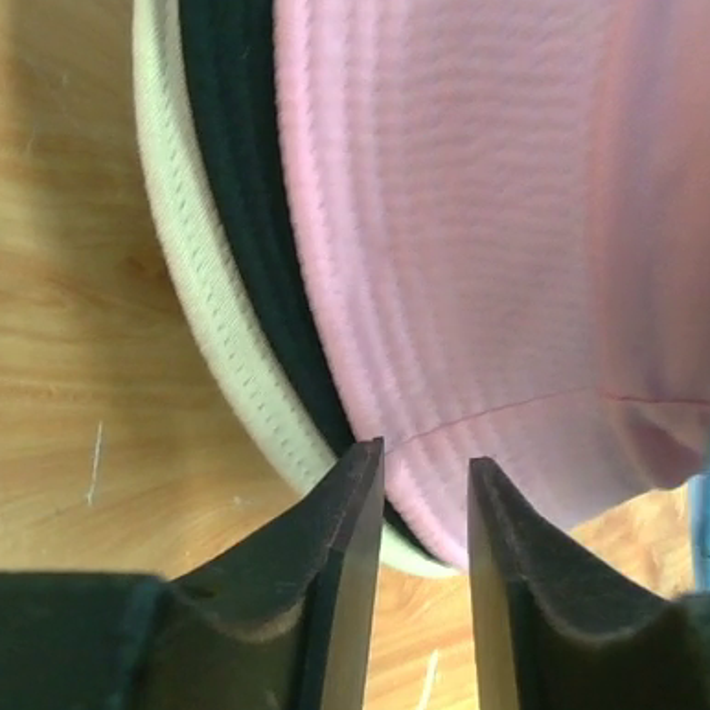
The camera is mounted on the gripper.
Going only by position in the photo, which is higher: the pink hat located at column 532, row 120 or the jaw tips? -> The pink hat located at column 532, row 120 is higher in the photo.
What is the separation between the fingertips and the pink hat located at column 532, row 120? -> The fingertips are 71 millimeters from the pink hat located at column 532, row 120.
